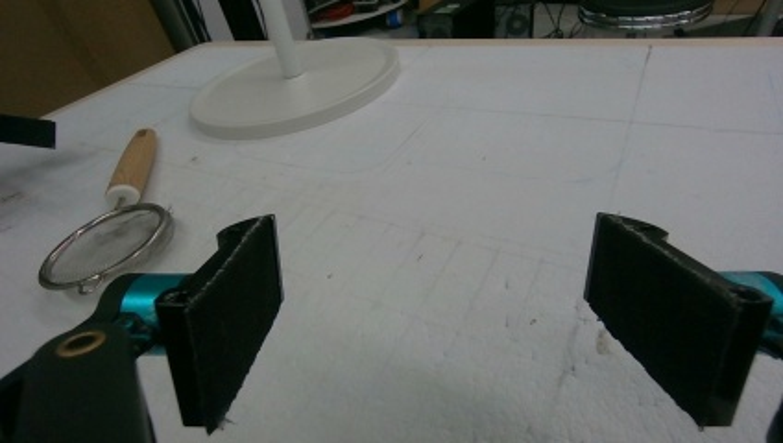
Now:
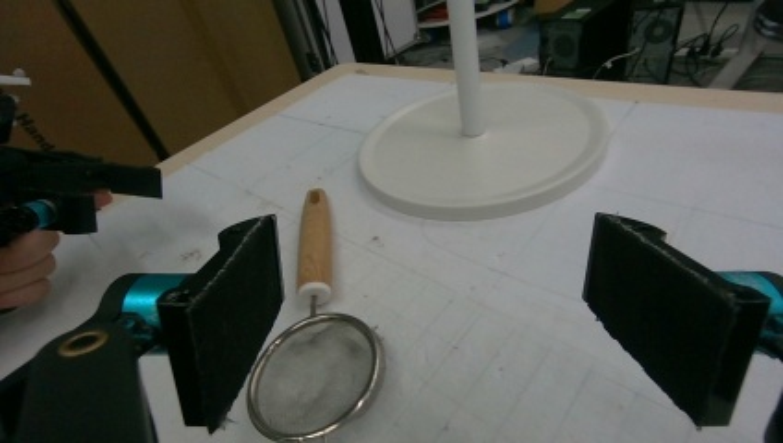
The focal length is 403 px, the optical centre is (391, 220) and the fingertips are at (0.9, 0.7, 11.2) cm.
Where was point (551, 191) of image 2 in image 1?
[343, 104]
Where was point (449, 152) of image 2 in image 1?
[271, 91]
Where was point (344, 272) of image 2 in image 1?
[159, 185]
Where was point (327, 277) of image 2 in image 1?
[137, 184]
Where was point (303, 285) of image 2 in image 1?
[111, 187]
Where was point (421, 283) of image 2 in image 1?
[223, 181]
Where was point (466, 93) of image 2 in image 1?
[281, 47]
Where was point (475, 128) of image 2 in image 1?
[292, 71]
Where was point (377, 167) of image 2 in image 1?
[206, 108]
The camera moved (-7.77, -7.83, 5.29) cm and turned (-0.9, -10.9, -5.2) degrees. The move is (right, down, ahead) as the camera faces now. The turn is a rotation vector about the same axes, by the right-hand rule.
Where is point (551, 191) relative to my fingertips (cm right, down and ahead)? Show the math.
In image 1: (343, 104)
Lens distortion: small
Corrected for the turn = (343, 104) rotated by (0.9, 10.9, 5.2) degrees = (431, 97)
Shift in x = 431 − 551 = -120 px
Pixels from centre = 431 − 391 = 40 px
Depth = (focal length × move right − pixels from centre × move ahead) / shift = (403 × (-7.77) − 40 × 5.29) / (-120) = (-3131.31 − 211.6) / (-120) = -3342.91 / (-120) = 27.9 cm
Right of the camera = (x − centre x) × depth / focal length = (551 − 391) × 27.9 / 403 = 11.1 cm
Down from the camera = (y − centre y) × depth / focal length = (191 − 220) × 27.9 / 403 = -2.0 cm
Offset = (right, down, depth) − fingertips = (11.1, -2.0, 27.9) − (0.9, 0.7, 11.2) = (10.2, -2.7, 16.7) cm
Between the fingers? no
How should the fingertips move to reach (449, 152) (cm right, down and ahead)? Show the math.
In image 1: (271, 91)
Lens distortion: small
Corrected for the turn = (271, 91) rotated by (0.9, 10.9, 5.2) degrees = (362, 82)
Shift in x = 362 − 449 = -87 px
Pixels from centre = 362 − 391 = -29 px
Depth = (focal length × move right − pixels from centre × move ahead) / shift = (403 × (-7.77) − (-29) × 5.29) / (-87) = (-3131.31 − (-153.41)) / (-87) = -2977.9 / (-87) = 34.2 cm
Right of the camera = (x − centre x) × depth / focal length = (449 − 391) × 34.2 / 403 = 4.9 cm
Down from the camera = (y − centre y) × depth / focal length = (152 − 220) × 34.2 / 403 = -5.8 cm
Offset = (right, down, depth) − fingertips = (4.9, -5.8, 34.2) − (0.9, 0.7, 11.2) = (4.0, -6.5, 23.0) cm
Between the fingers? no
